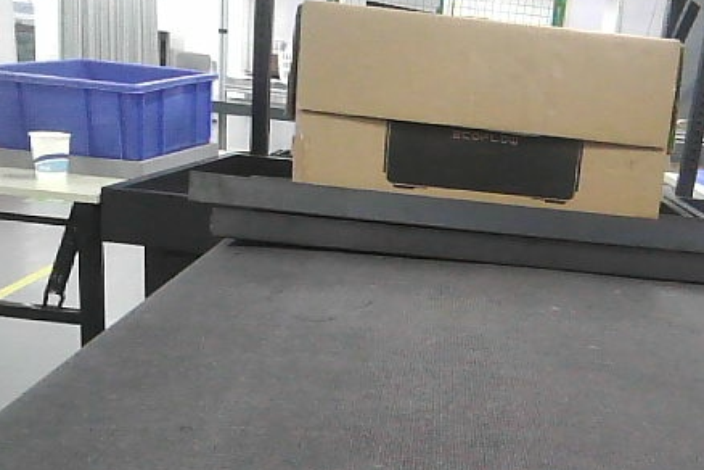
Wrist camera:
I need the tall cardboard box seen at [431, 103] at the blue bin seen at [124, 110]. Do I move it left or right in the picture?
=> Left.
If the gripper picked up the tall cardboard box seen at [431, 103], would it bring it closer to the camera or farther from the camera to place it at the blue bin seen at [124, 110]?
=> Farther.
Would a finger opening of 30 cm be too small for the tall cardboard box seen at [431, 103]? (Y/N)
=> N.
